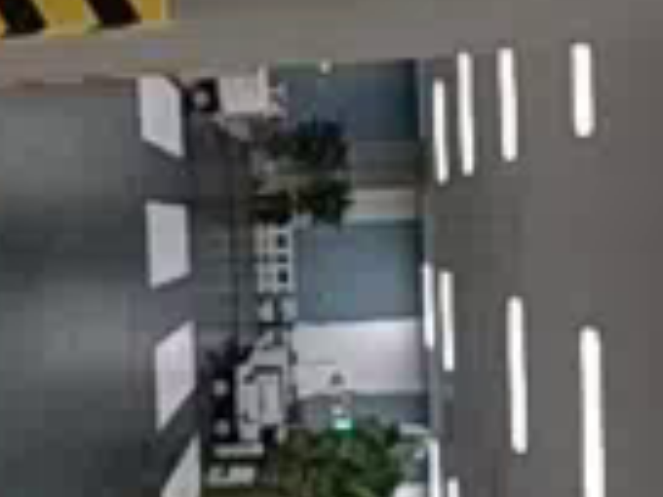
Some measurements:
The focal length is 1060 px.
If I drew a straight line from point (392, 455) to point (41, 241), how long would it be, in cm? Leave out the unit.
531.6
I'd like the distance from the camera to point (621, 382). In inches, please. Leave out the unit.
232.9
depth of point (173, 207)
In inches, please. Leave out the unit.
305.9
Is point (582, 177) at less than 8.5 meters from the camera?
Yes.
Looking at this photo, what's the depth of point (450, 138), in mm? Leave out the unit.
8807
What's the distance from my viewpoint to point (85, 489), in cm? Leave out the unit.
461.0
